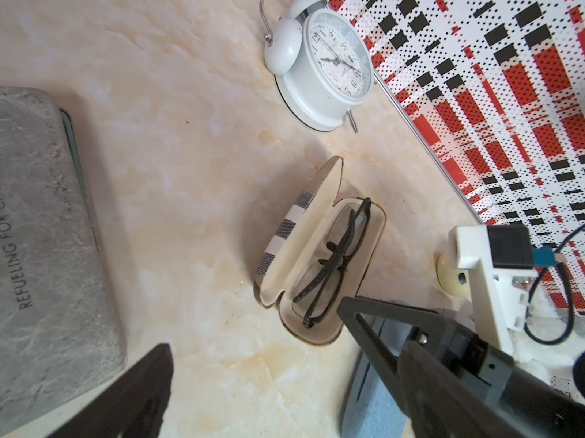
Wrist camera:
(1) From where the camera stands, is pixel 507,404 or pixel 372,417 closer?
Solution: pixel 507,404
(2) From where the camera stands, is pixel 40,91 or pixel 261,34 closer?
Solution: pixel 40,91
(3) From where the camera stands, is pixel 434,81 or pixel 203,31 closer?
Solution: pixel 203,31
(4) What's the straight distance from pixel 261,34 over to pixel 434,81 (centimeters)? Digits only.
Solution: 31.8
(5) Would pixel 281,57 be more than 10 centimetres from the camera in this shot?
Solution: yes
